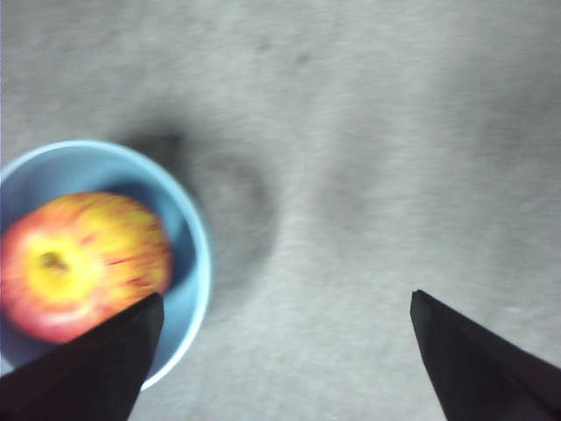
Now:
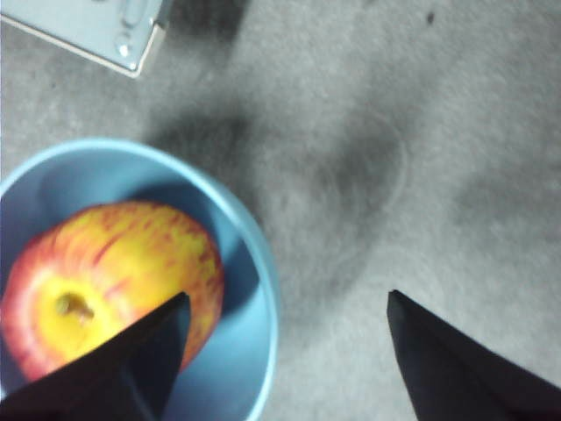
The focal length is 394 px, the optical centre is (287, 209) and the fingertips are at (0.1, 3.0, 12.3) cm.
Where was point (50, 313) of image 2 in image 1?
[35, 267]
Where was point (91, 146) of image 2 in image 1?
[71, 146]
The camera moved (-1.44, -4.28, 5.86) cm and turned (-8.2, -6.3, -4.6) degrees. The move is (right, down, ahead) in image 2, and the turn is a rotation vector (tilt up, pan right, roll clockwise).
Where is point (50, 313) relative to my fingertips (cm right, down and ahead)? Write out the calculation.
Same point in image 1: (35, 267)
Lens distortion: small
Without the rotation = (35, 267) rotated by (8.2, 6.3, 4.6) degrees = (92, 191)
Parallax in y = 191 - 313 = -122 px
Pixels from centre = 191 - 209 = -18 px
Depth = (focal length × move down - pixels from centre × move ahead) / parallax = (394 × (-4.28) - (-18) × 5.86) / (-122) = (-1686.32 - (-105.48)) / (-122) = -1580.84 / (-122) = 13.0 cm
Right of the camera = (x - centre x) × depth / focal length = (50 - 287) × 13.0 / 394 = -7.8 cm
Down from the camera = (y - centre y) × depth / focal length = (313 - 209) × 13.0 / 394 = 3.4 cm
From the fingertips = (right, down, depth) - fingertips = (-7.8, 3.4, 13.0) - (0.1, 3.0, 12.3) = (-7.9, 0.4, 0.7) cm
Between the fingers? no
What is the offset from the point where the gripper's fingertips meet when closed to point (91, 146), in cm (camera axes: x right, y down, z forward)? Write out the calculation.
Same point in image 1: (71, 146)
Lens distortion: small
Without the rotation = (71, 146) rotated by (8.2, 6.3, 4.6) degrees = (126, 76)
Parallax in y = 76 - 146 = -70 px
Pixels from centre = 76 - 209 = -133 px
Depth = (focal length × move down - pixels from centre × move ahead) / parallax = (394 × (-4.28) - (-133) × 5.86) / (-70) = (-1686.32 - (-779.38)) / (-70) = -906.94 / (-70) = 13.0 cm
Right of the camera = (x - centre x) × depth / focal length = (91 - 287) × 13.0 / 394 = -6.5 cm
Down from the camera = (y - centre y) × depth / focal length = (146 - 209) × 13.0 / 394 = -2.1 cm
From the fingertips = (right, down, depth) - fingertips = (-6.5, -2.1, 13.0) - (0.1, 3.0, 12.3) = (-6.6, -5.1, 0.7) cm
Between the fingers? no
